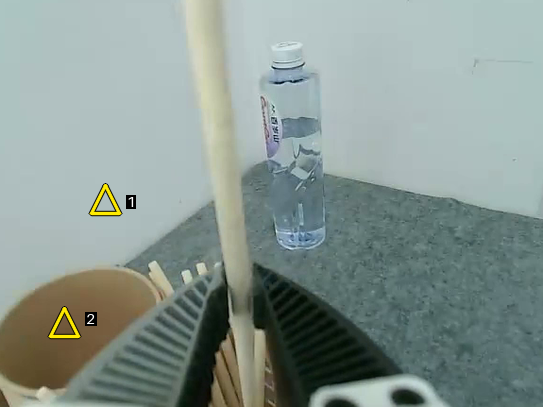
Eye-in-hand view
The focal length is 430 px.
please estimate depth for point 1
I'd estimate 48 cm.
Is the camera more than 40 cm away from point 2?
no
